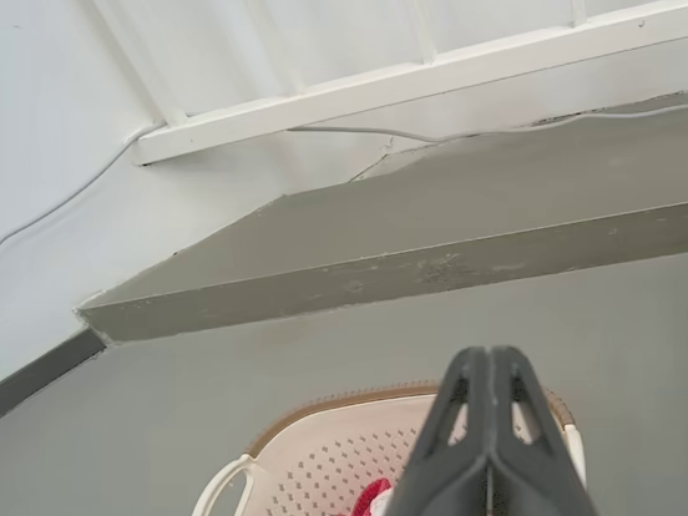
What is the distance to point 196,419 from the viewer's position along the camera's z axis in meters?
0.786

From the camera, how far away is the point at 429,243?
0.771m

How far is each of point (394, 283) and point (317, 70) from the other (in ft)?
1.355

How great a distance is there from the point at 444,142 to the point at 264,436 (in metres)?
0.626

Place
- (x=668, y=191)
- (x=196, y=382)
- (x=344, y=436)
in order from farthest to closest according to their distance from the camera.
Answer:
1. (x=196, y=382)
2. (x=668, y=191)
3. (x=344, y=436)

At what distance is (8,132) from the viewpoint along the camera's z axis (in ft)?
2.842

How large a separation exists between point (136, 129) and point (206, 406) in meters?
0.402

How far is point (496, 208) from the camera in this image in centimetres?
77.5

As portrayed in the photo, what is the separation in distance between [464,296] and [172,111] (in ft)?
1.547

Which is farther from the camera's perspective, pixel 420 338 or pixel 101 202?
pixel 101 202

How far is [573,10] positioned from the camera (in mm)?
683

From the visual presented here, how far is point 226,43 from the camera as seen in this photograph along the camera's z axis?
947mm

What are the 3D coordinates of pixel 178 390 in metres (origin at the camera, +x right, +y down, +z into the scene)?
(-0.212, 0.175, 0.848)

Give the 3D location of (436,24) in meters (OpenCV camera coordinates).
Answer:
(0.142, -0.350, 0.934)

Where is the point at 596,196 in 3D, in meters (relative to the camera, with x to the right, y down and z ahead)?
(0.307, -0.079, 0.712)

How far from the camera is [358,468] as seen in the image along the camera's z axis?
522mm

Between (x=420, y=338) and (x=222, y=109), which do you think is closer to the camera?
(x=420, y=338)

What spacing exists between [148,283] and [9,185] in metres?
0.210

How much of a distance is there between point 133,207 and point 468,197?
48.6cm

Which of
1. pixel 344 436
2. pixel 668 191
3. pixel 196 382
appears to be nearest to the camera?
pixel 344 436

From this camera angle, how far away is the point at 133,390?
888 mm

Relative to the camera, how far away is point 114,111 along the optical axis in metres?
0.911

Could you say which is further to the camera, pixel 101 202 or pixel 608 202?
pixel 101 202
